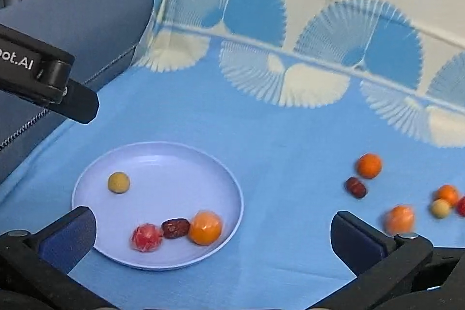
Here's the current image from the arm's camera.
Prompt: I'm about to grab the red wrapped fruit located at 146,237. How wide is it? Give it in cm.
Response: Best guess: 3.1 centimetres.

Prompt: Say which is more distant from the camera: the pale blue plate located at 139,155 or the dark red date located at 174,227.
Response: The pale blue plate is deeper.

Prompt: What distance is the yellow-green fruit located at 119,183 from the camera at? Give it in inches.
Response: The camera is 16.8 inches from the yellow-green fruit located at 119,183.

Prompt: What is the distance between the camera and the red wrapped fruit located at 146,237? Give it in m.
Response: Roughly 0.359 metres from the viewpoint.

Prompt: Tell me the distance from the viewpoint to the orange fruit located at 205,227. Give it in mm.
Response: It's about 373 millimetres away.

